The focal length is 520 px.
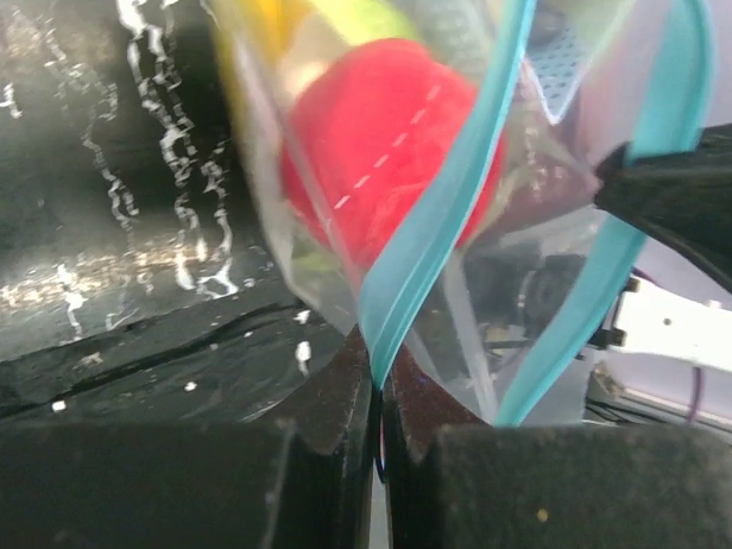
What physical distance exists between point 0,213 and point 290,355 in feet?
0.683

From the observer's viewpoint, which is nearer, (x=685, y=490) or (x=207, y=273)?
(x=685, y=490)

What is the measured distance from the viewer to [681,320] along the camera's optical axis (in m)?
0.399

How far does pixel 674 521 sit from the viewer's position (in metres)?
0.029

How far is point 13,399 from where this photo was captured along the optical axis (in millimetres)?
289

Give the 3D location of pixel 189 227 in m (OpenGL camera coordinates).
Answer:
(-0.113, 0.030, -0.333)

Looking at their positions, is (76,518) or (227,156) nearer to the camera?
(76,518)

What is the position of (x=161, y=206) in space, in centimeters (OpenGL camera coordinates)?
(-12.6, 4.2, -32.0)

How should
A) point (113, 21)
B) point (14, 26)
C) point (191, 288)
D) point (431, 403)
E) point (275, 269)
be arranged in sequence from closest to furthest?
1. point (431, 403)
2. point (14, 26)
3. point (113, 21)
4. point (191, 288)
5. point (275, 269)

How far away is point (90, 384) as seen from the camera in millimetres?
313

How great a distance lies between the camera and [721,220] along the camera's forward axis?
12.1 cm

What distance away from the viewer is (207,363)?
14.08 inches

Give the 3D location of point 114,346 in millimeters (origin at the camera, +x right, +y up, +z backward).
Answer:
(-154, -44, -319)

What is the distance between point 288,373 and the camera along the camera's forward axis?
402mm

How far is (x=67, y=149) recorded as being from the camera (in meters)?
0.283

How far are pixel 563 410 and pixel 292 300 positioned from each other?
1.642 feet

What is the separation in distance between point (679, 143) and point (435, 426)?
93mm

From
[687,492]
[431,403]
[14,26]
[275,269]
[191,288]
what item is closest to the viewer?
[687,492]

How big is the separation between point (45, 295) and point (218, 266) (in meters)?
0.101

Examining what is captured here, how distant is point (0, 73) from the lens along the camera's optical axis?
26.0 cm

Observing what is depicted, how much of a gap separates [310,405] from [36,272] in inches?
10.23

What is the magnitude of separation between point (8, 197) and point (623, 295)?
16.81 inches
